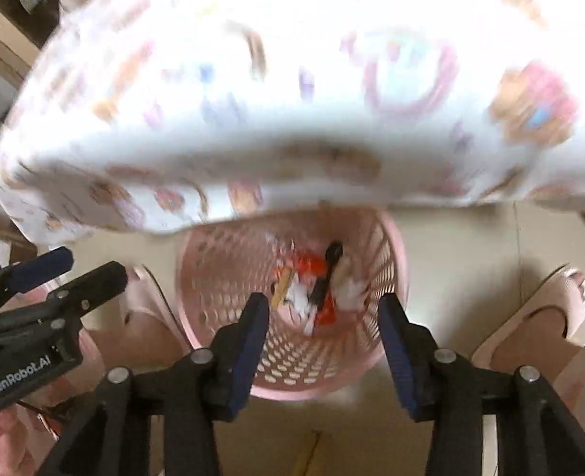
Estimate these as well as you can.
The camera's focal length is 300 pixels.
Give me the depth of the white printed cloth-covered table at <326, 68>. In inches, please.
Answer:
2.8
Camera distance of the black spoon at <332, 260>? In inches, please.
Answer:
18.7
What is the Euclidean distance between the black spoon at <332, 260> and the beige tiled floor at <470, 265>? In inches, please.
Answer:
9.1
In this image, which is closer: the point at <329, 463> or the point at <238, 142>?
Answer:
point at <238, 142>
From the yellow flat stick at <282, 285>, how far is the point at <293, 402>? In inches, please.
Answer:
8.3
